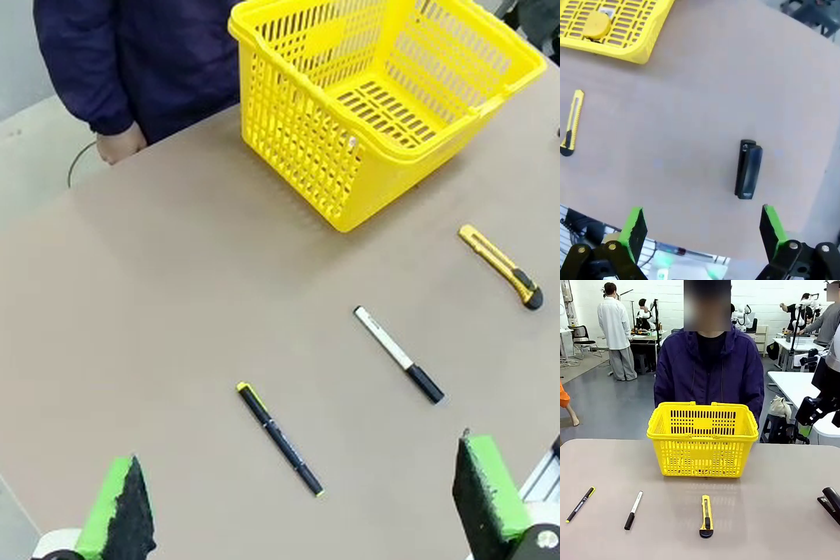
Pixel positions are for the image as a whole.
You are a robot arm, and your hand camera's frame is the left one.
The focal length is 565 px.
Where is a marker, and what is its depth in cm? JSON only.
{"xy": [398, 353], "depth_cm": 59.9}
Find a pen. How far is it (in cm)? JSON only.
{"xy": [281, 439], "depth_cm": 52.8}
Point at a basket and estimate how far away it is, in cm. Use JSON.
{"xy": [390, 63], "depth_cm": 79.5}
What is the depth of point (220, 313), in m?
0.59
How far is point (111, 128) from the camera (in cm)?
88.3
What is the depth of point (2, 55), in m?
1.97
